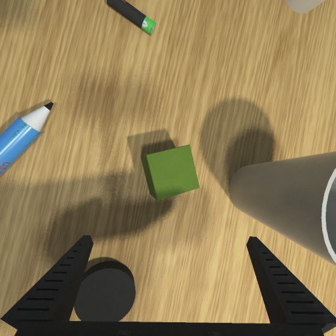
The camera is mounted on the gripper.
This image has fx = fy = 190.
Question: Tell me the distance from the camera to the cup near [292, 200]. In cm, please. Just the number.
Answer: 11.9

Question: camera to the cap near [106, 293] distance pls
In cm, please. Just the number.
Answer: 15.8

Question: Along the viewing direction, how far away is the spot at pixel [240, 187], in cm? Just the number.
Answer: 18.0

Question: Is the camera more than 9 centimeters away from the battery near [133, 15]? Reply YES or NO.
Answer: YES.

